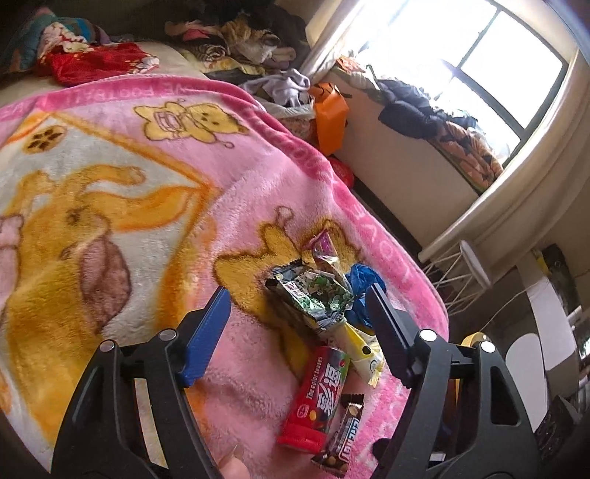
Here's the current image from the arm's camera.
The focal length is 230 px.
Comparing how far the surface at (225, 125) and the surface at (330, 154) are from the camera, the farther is the surface at (330, 154).
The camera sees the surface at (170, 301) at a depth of 13.4 cm.
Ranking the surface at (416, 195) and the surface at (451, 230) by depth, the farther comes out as the surface at (416, 195).
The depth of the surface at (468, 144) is 100.9 cm.
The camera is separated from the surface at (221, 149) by 32.0 cm.
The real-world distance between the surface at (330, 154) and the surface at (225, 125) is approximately 135.0 cm.
